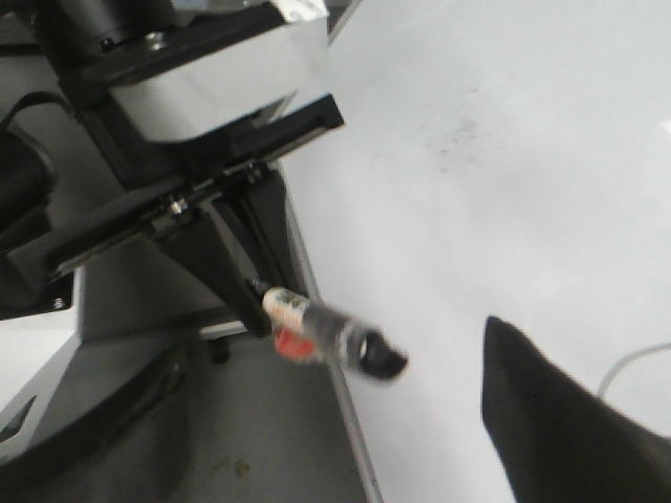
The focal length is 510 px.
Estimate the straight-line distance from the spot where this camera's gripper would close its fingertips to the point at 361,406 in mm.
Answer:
431

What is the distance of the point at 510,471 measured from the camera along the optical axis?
102mm

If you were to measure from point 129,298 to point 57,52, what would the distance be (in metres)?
1.096

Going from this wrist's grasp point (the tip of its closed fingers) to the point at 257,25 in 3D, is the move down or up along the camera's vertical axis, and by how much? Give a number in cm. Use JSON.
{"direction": "up", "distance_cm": 9.9}

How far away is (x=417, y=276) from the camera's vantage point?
50.8 cm

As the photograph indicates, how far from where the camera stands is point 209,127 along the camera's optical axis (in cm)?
16.5

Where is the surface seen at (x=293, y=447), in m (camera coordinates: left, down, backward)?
(0.092, 0.487, -1.213)

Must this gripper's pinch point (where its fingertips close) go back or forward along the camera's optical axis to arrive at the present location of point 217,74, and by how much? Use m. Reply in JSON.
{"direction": "forward", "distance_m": 0.041}

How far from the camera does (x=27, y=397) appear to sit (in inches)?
18.67

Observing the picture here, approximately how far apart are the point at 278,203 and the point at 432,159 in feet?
1.045

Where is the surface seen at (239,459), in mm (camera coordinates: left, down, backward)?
(212, 504, -1191)

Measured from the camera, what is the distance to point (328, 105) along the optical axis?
25.2 centimetres

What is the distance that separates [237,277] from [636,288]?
10.78 inches

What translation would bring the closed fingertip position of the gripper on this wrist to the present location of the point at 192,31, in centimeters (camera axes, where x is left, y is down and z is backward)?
(4.6, -9.6, -4.3)

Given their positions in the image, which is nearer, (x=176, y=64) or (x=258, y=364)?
(x=176, y=64)

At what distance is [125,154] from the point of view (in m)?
0.200

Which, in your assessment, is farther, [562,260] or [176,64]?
[562,260]

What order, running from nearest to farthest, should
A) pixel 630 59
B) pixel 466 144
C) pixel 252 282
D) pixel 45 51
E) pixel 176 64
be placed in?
pixel 176 64, pixel 45 51, pixel 252 282, pixel 630 59, pixel 466 144

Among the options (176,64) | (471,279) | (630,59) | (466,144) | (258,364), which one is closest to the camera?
(176,64)

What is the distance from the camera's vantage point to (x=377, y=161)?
1.952ft

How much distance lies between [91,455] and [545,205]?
0.405 metres

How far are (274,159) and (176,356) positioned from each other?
0.511 ft

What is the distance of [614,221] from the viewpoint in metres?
0.372

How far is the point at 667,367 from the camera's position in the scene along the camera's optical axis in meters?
0.326

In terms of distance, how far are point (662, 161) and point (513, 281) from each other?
13.5cm

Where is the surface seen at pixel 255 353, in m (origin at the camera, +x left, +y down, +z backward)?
(0.204, 0.302, -1.368)

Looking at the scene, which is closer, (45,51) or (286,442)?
(45,51)
